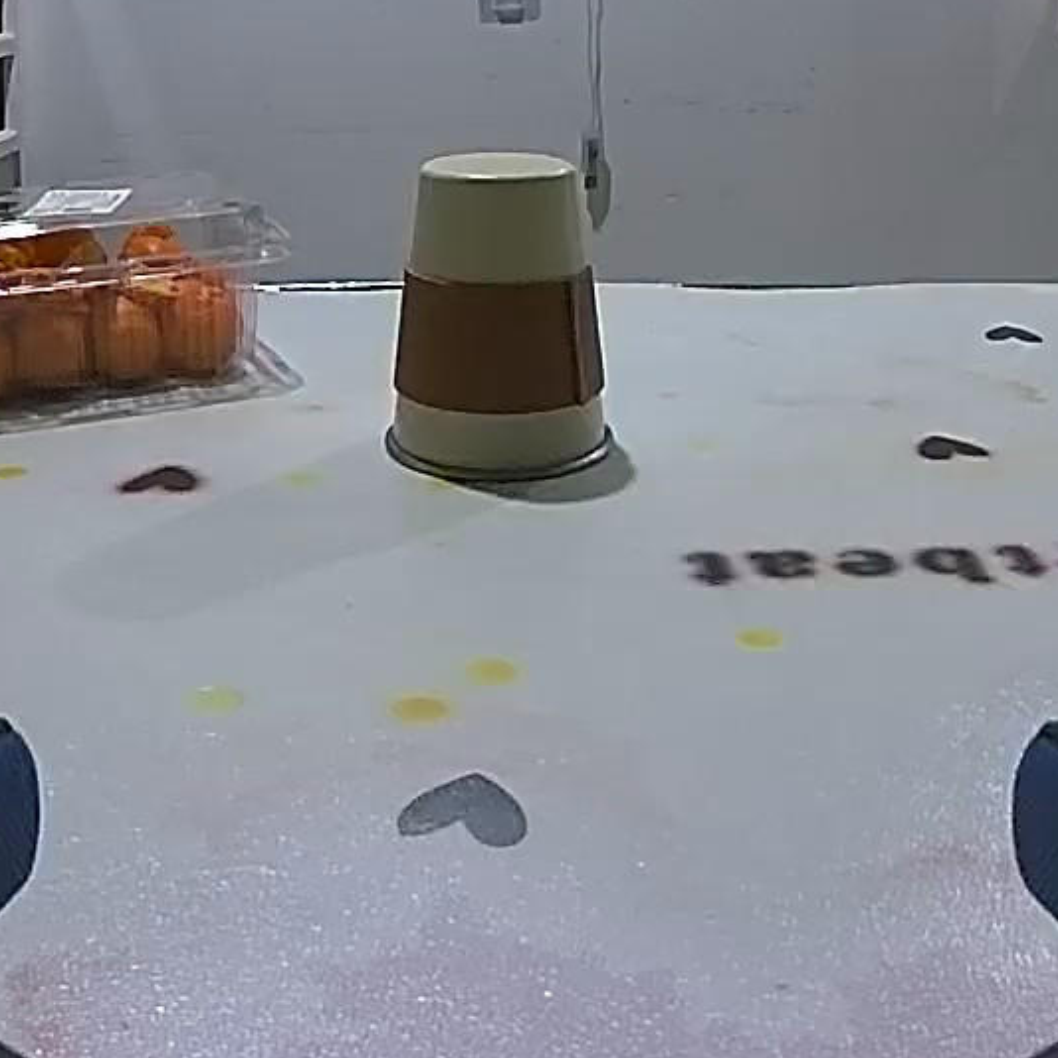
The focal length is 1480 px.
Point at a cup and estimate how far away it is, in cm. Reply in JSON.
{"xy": [502, 367], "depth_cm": 52.1}
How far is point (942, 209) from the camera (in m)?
1.388
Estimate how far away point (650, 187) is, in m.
1.390
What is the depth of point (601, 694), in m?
0.381
